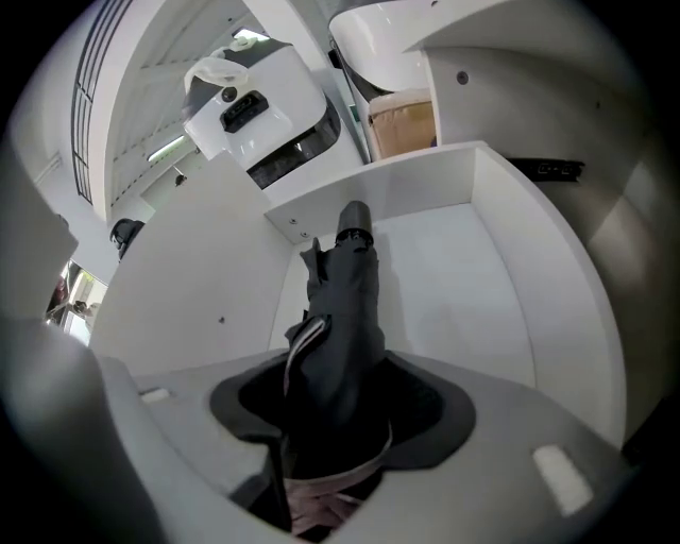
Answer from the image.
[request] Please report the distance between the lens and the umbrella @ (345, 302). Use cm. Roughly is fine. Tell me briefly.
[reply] The z-distance from the camera to the umbrella @ (345, 302) is 10 centimetres.
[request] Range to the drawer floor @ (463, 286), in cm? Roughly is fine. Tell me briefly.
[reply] Looking through the camera, the drawer floor @ (463, 286) is about 14 centimetres away.
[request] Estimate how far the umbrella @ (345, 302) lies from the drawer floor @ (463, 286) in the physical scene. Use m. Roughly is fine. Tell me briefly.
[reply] Straight-line distance, the drawer floor @ (463, 286) to the umbrella @ (345, 302): 0.13 metres.
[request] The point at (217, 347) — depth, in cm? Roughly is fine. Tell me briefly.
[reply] Looking through the camera, the point at (217, 347) is about 14 centimetres away.
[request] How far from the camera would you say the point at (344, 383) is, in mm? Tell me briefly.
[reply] The camera is separated from the point at (344, 383) by 75 millimetres.
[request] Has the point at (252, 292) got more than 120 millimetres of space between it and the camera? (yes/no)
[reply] yes
